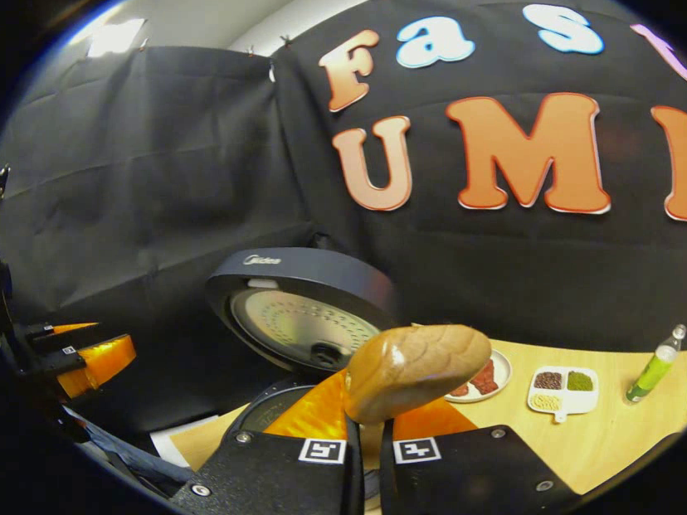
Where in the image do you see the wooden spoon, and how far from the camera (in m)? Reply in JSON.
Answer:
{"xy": [413, 370], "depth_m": 0.070}

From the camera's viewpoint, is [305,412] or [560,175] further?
[560,175]

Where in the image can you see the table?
(605, 434)

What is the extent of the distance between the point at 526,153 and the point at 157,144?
1068 millimetres

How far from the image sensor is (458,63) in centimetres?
47.5

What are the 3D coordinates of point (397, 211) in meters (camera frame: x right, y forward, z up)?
(0.160, 0.779, 0.158)

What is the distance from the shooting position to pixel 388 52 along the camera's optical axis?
58.6 centimetres

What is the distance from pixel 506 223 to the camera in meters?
0.557

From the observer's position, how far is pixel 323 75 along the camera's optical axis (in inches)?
30.76

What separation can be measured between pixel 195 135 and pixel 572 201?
3.820ft

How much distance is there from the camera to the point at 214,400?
737 millimetres

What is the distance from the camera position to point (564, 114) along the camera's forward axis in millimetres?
353

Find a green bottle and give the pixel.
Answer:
(655, 371)

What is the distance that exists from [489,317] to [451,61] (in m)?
0.828

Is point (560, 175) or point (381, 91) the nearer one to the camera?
point (560, 175)

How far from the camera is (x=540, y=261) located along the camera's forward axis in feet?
1.700

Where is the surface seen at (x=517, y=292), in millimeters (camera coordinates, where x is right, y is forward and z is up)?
(449, 583, -108)

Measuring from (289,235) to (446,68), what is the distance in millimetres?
877

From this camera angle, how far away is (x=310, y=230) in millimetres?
1117

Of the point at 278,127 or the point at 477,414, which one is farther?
the point at 278,127
